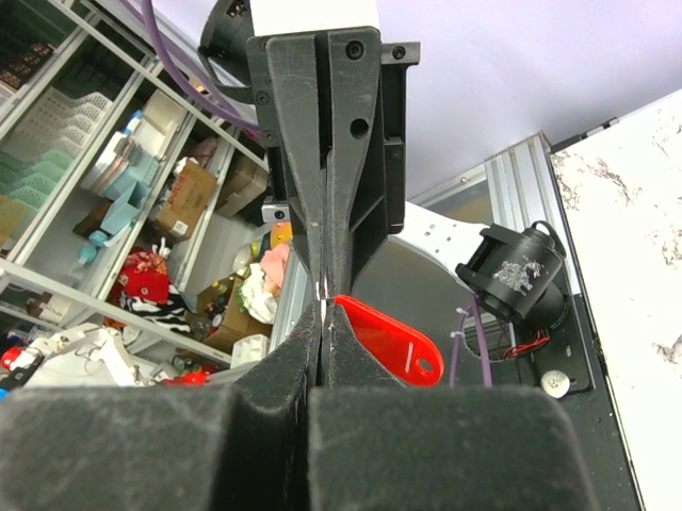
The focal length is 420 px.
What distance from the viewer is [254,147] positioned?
2.624m

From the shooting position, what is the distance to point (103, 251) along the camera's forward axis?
1.981 metres

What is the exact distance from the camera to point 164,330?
186.2cm

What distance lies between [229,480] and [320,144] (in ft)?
0.511

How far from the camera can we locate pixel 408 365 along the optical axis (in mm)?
145

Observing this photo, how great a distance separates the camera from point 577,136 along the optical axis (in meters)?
0.601

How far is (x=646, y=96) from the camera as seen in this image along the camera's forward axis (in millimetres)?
559

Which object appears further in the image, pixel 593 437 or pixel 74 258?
pixel 74 258

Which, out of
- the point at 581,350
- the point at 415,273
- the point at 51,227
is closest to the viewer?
the point at 581,350

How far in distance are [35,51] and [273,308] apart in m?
1.632

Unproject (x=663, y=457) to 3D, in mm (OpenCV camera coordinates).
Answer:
(275, 172, 357)

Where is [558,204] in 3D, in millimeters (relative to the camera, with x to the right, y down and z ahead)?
(285, -70, 552)

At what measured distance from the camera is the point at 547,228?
0.495 meters

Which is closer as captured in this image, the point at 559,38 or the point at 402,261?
the point at 559,38

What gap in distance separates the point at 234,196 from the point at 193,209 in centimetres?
49.9

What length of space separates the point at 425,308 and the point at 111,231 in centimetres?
184.1

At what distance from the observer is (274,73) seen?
0.179 metres
